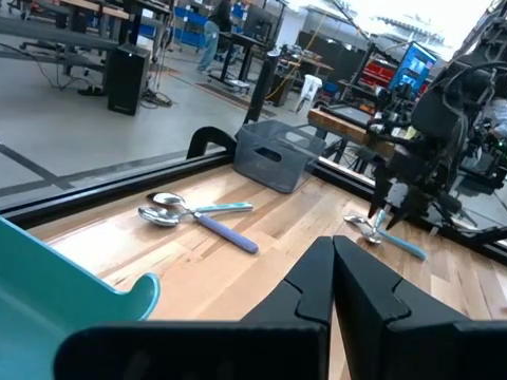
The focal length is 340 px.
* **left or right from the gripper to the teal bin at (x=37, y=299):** left
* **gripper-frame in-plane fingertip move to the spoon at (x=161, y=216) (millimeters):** left: 177, then down: 107
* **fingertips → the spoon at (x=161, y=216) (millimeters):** 339
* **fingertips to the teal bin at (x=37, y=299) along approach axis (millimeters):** 112
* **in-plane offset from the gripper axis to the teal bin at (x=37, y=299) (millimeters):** left: 208, then down: 105
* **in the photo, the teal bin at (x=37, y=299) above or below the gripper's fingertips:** below
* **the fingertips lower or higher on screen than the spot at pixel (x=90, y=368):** higher
